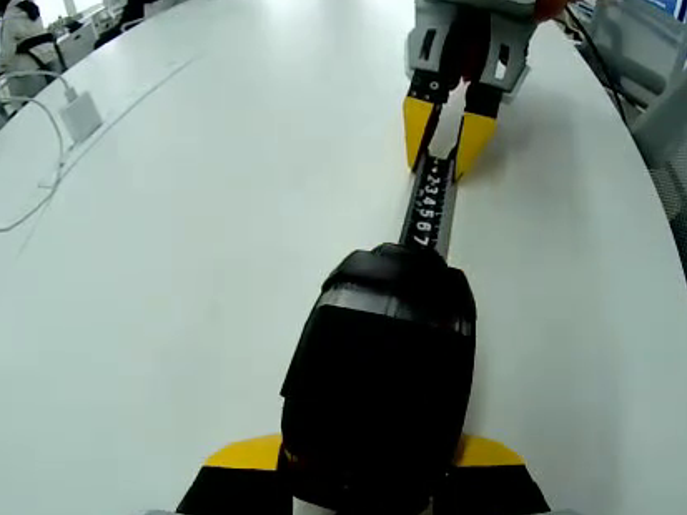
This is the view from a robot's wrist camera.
Input: How much larger is the depth of pixel column 632, row 181 than that of pixel column 637, row 487? (in cm) Leave out the unit.
Output: 12.6
Input: What's the distance to pixel column 288, row 55 from the camera position? (in cm) Leave out the unit.
Output: 40.2
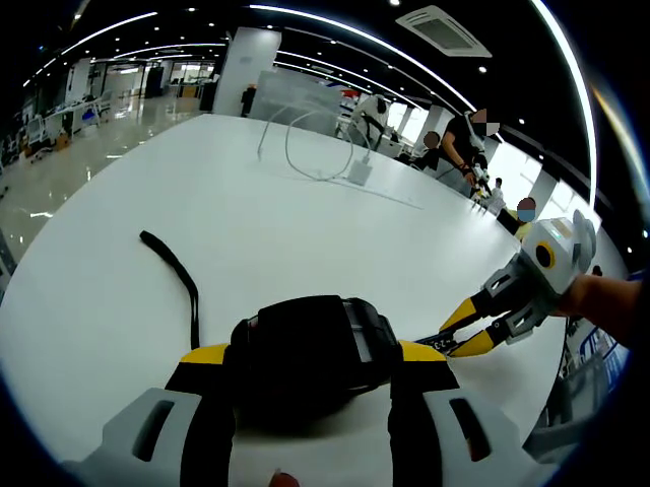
Input: How much larger is the depth of pixel column 412, row 215 than that of pixel column 342, row 425? (in cm) Leave out the unit.
Output: 36.6
Input: What's the distance to pixel column 393, row 118 from the camera position? (in cm) Leave out the unit.
Output: 551.1
